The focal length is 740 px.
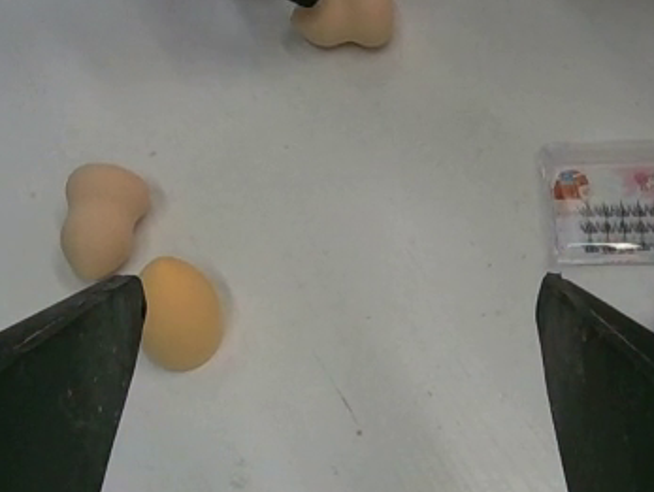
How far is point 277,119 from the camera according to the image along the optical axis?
400 mm

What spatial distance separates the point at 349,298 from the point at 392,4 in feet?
0.541

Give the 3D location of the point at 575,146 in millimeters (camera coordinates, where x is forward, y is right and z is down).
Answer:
(370, 128, -51)

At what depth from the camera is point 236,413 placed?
0.334 meters

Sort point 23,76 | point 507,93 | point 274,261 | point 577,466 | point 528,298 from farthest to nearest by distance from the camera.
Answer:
point 23,76, point 507,93, point 274,261, point 528,298, point 577,466

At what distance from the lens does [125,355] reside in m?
0.145

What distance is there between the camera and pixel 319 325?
1.138 feet

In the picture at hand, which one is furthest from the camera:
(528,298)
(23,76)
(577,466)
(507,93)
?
(23,76)

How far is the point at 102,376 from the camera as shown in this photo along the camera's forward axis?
133 mm

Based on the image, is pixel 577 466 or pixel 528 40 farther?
pixel 528 40

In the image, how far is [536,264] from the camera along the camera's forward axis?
13.63 inches

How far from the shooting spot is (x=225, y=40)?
429 millimetres

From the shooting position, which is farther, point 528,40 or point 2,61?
point 2,61

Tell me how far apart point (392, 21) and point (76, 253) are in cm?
20.4

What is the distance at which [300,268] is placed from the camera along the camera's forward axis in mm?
360

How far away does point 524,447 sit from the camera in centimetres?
31.1

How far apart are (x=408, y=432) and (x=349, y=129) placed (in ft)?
0.529

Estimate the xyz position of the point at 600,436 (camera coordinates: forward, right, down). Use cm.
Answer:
(11.1, 4.2, 2.9)

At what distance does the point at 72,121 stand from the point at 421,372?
23.8cm

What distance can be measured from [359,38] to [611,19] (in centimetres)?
14.4

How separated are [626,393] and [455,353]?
236 mm

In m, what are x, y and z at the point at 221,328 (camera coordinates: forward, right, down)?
(0.342, -0.048, 0.037)
